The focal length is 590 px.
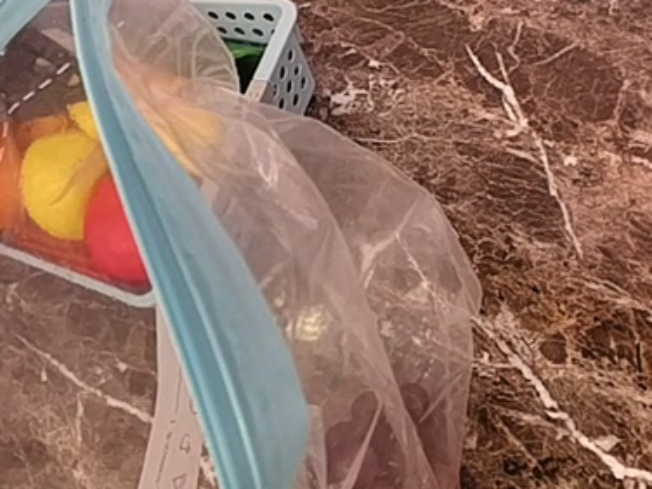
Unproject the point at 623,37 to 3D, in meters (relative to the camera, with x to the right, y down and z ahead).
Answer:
(0.212, -0.143, 0.367)

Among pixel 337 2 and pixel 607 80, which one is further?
pixel 337 2

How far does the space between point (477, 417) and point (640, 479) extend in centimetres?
9.8

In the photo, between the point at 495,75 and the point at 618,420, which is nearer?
the point at 618,420

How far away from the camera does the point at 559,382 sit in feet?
0.989

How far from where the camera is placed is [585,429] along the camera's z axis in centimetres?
28.8

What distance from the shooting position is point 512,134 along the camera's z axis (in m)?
0.365

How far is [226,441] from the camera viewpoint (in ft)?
0.252

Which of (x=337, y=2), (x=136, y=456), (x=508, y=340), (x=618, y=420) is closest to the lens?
(x=618, y=420)

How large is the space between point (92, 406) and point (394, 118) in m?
0.281

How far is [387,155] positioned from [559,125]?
114mm

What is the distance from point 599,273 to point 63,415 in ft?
1.166

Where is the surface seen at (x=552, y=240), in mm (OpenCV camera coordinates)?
(133, -3, 333)

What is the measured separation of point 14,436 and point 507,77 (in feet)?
1.410

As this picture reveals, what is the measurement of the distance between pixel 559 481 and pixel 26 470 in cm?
34.5

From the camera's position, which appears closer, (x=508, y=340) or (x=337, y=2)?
(x=508, y=340)

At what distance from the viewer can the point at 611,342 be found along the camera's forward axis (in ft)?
0.989

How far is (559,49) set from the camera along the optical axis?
37.8cm

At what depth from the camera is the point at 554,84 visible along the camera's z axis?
1.212 ft

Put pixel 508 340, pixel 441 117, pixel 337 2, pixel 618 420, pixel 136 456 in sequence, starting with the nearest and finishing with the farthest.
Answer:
1. pixel 618 420
2. pixel 508 340
3. pixel 136 456
4. pixel 441 117
5. pixel 337 2

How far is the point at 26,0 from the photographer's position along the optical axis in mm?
88

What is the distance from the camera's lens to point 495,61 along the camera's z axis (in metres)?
0.389

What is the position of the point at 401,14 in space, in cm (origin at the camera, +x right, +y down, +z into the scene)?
(6.0, -17.3, 42.7)
